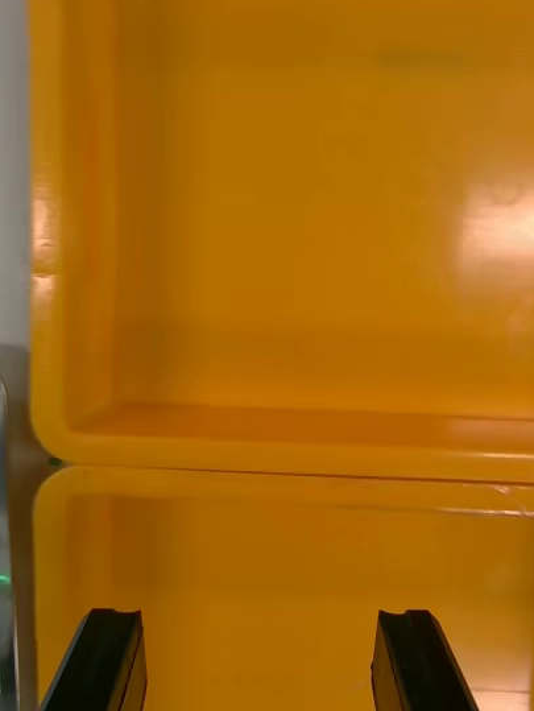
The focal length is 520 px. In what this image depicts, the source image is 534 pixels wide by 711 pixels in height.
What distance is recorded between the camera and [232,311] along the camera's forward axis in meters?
0.31

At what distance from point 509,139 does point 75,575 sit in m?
0.34

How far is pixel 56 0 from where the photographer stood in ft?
0.77

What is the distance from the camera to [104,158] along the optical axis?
11.31 inches

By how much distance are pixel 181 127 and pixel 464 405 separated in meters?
0.23

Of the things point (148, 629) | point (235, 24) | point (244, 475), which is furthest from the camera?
point (148, 629)

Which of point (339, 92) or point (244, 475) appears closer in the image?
point (244, 475)

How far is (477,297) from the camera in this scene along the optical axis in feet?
1.01

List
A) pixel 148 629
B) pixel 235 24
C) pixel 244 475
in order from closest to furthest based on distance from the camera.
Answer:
pixel 244 475, pixel 235 24, pixel 148 629

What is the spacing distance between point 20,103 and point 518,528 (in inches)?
15.43

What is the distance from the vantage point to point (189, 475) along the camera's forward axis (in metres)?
0.25

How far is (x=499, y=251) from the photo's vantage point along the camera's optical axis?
0.30m

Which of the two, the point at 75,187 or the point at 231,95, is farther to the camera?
the point at 231,95

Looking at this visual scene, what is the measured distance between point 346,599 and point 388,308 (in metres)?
0.18

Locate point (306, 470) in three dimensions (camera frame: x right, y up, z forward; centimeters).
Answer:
(1.9, -5.6, 25.1)

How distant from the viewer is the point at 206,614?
0.32 metres

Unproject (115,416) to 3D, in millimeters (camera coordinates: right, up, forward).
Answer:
(-84, -34, 288)

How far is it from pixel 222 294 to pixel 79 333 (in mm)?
86

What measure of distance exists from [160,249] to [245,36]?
0.13 metres

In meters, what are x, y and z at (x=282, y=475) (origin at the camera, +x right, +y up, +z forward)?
(0.008, -0.058, 0.251)

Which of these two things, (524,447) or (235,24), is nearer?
(524,447)

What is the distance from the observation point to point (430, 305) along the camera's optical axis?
1.009 feet

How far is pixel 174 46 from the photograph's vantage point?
300 millimetres
